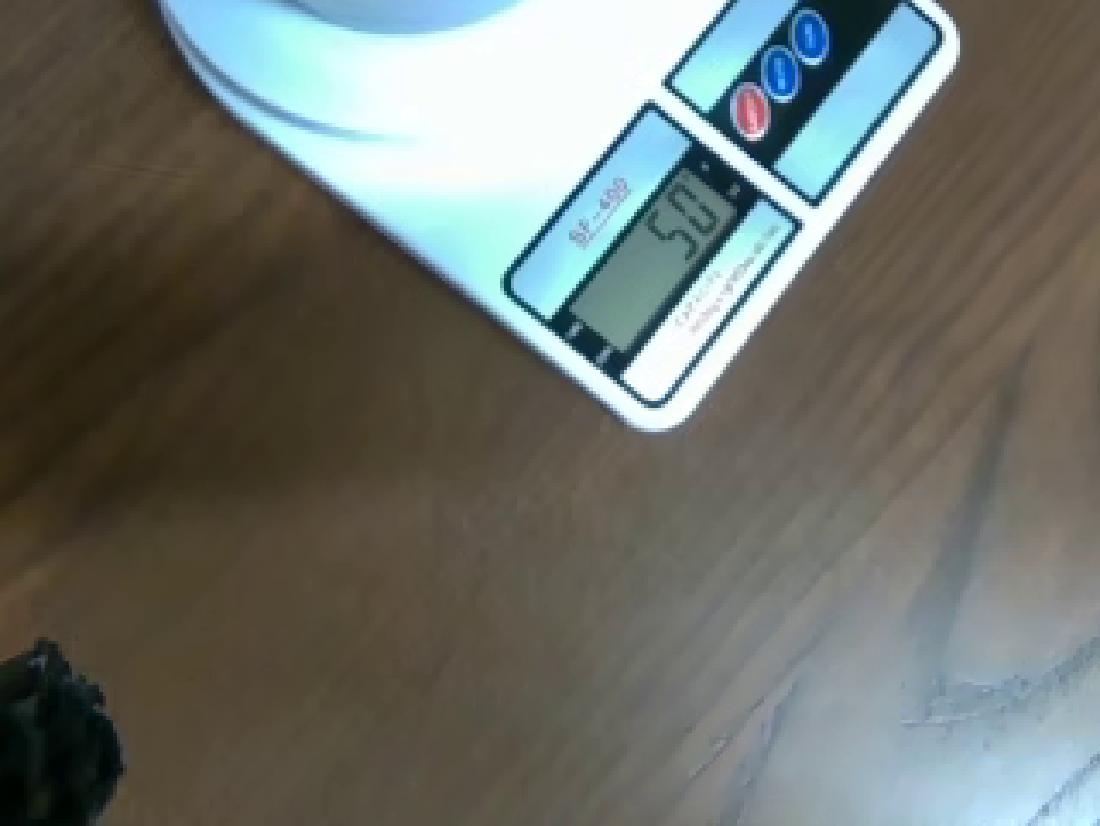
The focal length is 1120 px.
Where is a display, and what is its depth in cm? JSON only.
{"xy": [669, 241], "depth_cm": 30.7}
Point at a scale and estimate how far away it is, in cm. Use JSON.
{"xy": [608, 149], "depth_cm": 30.7}
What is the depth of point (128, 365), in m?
0.312
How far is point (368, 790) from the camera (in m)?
0.293
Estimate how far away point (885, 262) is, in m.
0.327
